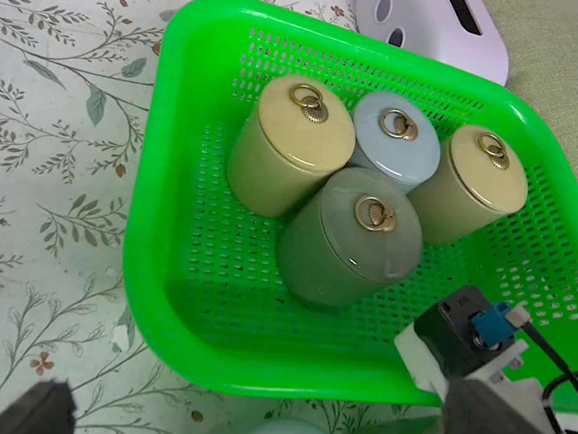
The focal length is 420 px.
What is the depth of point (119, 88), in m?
0.363
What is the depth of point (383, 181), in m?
0.297
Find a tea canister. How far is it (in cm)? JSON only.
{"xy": [296, 141], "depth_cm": 28.5}
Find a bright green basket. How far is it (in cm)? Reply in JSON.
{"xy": [226, 327], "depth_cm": 29.6}
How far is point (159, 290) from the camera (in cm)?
20.3
